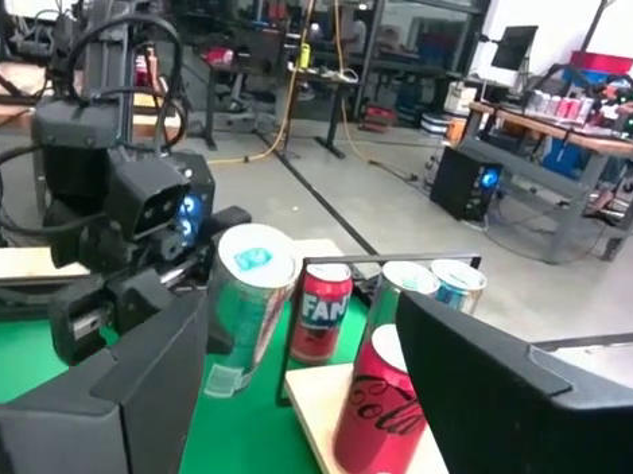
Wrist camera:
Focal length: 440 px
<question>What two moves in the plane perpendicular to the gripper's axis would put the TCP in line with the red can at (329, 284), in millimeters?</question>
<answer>right 53mm; down 163mm</answer>
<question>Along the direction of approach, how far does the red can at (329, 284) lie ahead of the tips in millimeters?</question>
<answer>343mm</answer>
